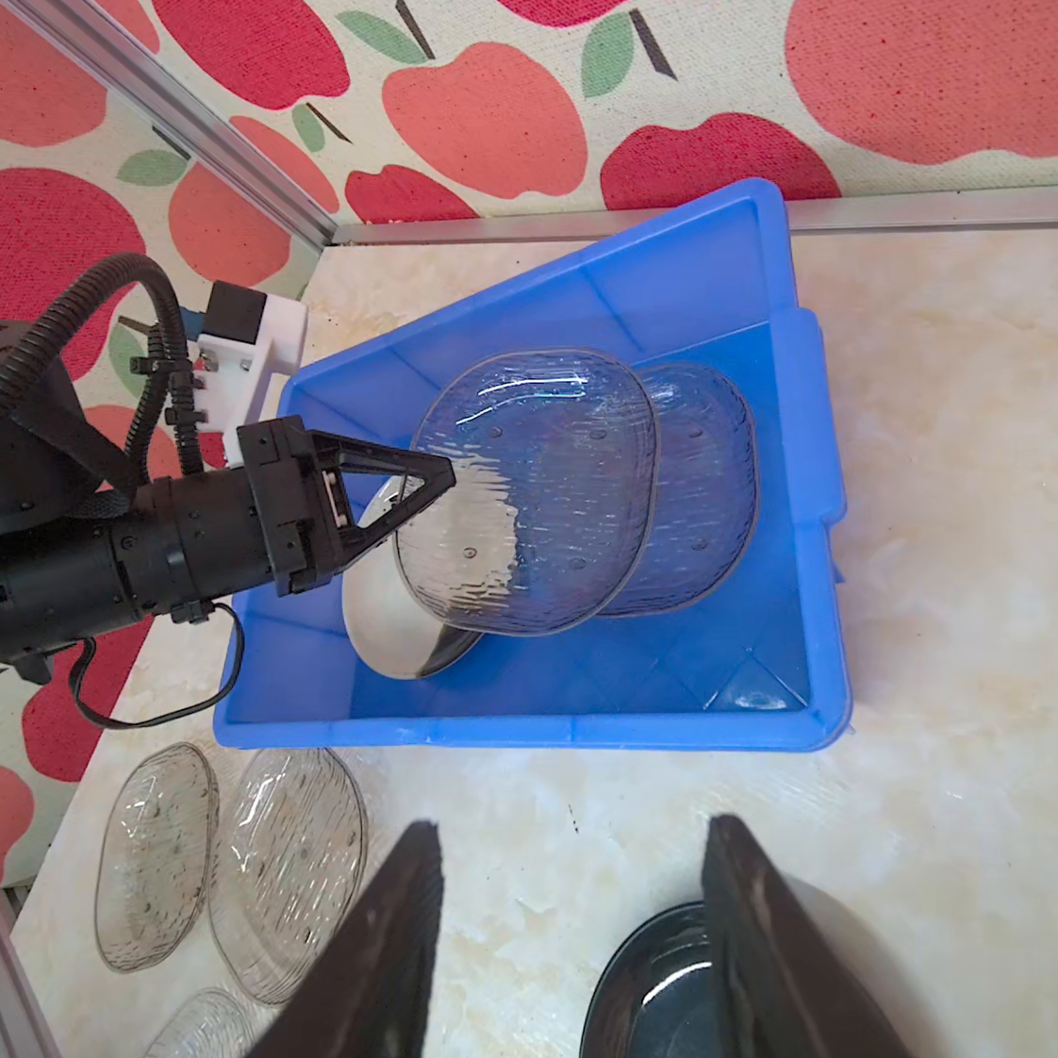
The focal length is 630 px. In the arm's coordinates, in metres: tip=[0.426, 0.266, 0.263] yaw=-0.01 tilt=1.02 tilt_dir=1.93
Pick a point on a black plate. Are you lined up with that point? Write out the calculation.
Black plate: at (651, 1037)
Where the gripper would land if it went straight down: (836, 828)
Gap right in the image ~ -0.095 m
Gap up in the image ~ -0.081 m
Image right, in the arm's axes = (cos(yaw), sin(yaw)) = (cos(-0.01), sin(-0.01)) = (1.000, -0.010)
Image up, in the arm's axes = (-sin(yaw), cos(yaw)) = (0.010, 1.000)
Move = gap right * image right + gap up * image up = -0.095 * (1.000, -0.010) + (-0.081) * (0.010, 1.000) = (-0.096, -0.080) m
Target = tip + move = (0.426, 0.266) + (-0.096, -0.080) = (0.330, 0.186) m
Length of the move = sqrt((-0.096)**2 + (-0.080)**2) = 0.125 m
Lined up (within 0.02 m)? 0.125 >= 0.02, so no
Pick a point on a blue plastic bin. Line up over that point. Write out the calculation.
Blue plastic bin: at (726, 671)
Where the gripper would land if it went straight down: (836, 828)
Gap right in the image ~ -0.040 m
Gap up in the image ~ 0.069 m
Image right, in the arm's axes = (cos(yaw), sin(yaw)) = (cos(-0.01), sin(-0.01)) = (1.000, -0.010)
Image up, in the arm's axes = (-sin(yaw), cos(yaw)) = (0.010, 1.000)
Move = gap right * image right + gap up * image up = -0.040 * (1.000, -0.010) + 0.069 * (0.010, 1.000) = (-0.039, 0.069) m
Target = tip + move = (0.426, 0.266) + (-0.039, 0.069) = (0.387, 0.335) m
Length of the move = sqrt((-0.039)**2 + 0.069**2) = 0.079 m
Lined up to begin with (within 0.02 m)? 0.079 >= 0.02, so no
